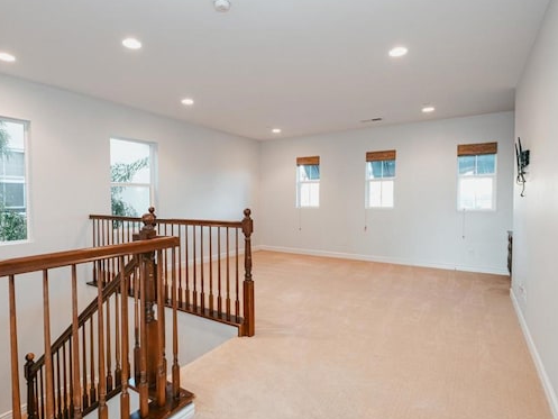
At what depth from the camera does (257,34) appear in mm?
2814

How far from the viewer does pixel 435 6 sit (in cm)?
252

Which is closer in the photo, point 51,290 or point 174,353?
point 174,353

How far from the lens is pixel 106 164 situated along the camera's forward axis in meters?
4.57

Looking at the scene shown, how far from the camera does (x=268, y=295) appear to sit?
423 centimetres

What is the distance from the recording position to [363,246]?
6.66 meters

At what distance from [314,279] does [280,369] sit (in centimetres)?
272

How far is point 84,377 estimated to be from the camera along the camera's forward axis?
2061 mm

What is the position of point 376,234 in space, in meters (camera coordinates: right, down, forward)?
(1.85, 0.48, 6.53)

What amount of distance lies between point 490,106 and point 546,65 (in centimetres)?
274

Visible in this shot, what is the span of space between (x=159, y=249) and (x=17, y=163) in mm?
3181

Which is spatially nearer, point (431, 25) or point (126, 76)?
point (431, 25)

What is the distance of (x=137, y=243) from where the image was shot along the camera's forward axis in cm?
164

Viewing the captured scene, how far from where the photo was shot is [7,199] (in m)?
3.61

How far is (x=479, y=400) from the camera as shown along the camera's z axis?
216cm

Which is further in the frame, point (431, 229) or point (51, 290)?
point (431, 229)

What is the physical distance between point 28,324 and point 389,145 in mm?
6186

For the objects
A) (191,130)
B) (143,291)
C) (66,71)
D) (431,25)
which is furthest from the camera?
(191,130)

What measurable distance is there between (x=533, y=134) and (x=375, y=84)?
171cm

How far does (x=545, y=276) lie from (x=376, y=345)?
1.31m

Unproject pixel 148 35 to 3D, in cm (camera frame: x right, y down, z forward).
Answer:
(-111, -148, 279)

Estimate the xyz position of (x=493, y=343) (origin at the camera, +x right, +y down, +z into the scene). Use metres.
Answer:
(1.84, 1.16, 2.99)

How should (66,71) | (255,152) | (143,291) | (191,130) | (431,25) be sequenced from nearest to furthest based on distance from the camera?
(143,291), (431,25), (66,71), (191,130), (255,152)
